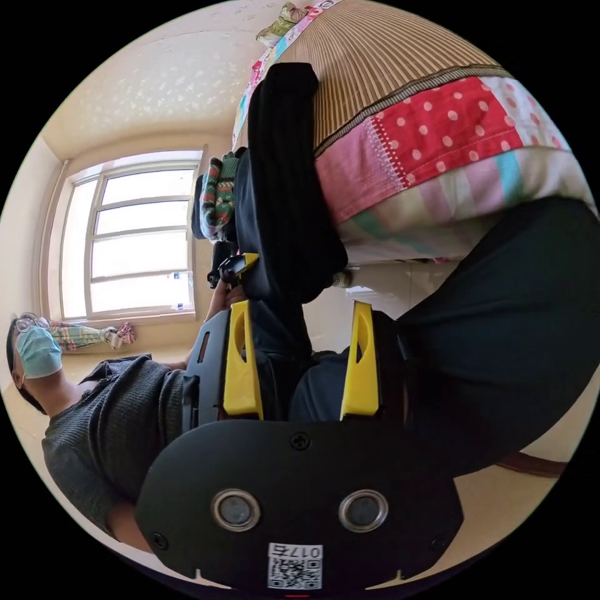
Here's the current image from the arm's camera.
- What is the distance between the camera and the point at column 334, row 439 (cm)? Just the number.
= 4.4
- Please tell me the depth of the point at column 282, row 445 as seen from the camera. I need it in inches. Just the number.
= 1.7
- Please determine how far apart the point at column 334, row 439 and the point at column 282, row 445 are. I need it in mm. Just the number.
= 16
